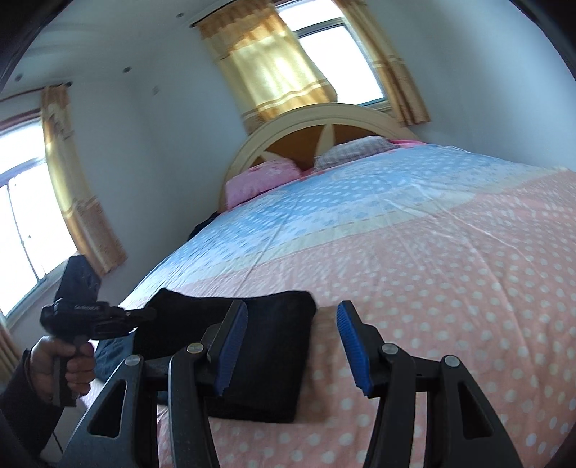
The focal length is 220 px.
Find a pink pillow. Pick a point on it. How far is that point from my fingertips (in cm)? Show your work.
Where the fingertips would meet: at (292, 309), depth ~ 12.9 cm
Pink pillow: at (266, 176), depth ~ 149.7 cm
Forward = object depth - fingertip depth = 149.7 - 12.9 = 136.8 cm
Right of the fingertips ~ -16.7 cm
Down from the fingertips ~ -54.1 cm
Distance = sqrt(forward**2 + right**2 + down**2) = sqrt(136.8**2 + (-16.7)**2 + (-54.1)**2) = 148.1 cm
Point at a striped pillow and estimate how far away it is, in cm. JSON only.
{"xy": [367, 147], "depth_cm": 134.0}
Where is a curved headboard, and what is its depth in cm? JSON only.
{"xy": [302, 134], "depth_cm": 168.0}
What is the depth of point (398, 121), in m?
1.438
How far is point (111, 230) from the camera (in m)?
1.349
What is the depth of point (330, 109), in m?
1.537
